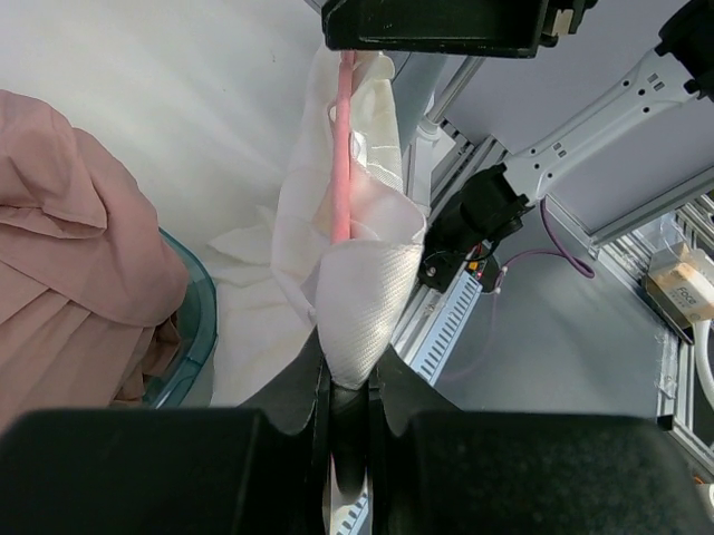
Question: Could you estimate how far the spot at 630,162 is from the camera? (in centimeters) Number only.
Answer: 74.9

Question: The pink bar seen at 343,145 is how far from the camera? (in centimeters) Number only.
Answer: 15.5

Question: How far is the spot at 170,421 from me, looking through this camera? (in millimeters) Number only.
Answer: 33

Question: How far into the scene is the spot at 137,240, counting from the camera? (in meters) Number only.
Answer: 0.302

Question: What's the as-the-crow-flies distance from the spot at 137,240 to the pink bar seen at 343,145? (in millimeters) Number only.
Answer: 211

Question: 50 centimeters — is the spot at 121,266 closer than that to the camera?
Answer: yes

